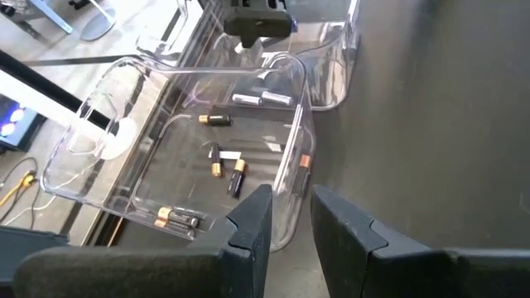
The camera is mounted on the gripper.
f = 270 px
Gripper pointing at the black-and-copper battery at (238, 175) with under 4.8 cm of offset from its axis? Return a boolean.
false
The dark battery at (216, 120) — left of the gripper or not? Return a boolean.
true
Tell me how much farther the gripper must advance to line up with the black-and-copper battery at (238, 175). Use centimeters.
It's 18.5 cm.
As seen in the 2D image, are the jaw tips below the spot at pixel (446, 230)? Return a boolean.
False.
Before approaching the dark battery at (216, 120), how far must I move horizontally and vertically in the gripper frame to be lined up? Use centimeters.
The gripper should go 7.8 cm left and 2.7 cm down.
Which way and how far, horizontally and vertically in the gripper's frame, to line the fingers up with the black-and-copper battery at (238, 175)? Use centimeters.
Move 4.5 cm left and 7.6 cm down.
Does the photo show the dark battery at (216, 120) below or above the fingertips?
In the photo, the dark battery at (216, 120) is above the fingertips.
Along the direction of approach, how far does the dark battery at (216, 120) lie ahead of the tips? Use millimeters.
Around 250 mm forward.
